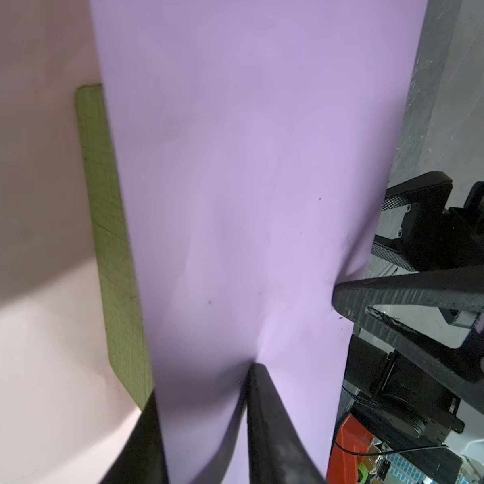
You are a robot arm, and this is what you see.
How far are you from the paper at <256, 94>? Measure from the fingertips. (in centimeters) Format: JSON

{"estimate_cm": 8.6}

